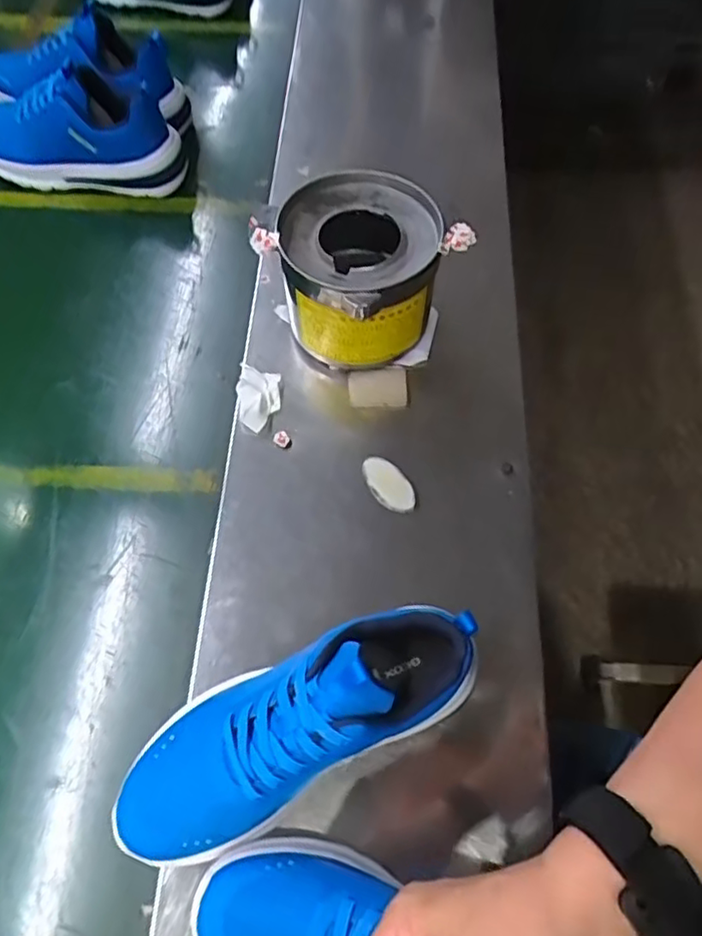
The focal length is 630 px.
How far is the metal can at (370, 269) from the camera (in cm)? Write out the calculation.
Edges: (360, 169), (360, 369)
True size ≈ 18.7 cm
Size in the image = 369 - 169 = 200 px
Distance = focal length · true size / size in the image = 630 · 18.7 / 200 = 58.9 cm
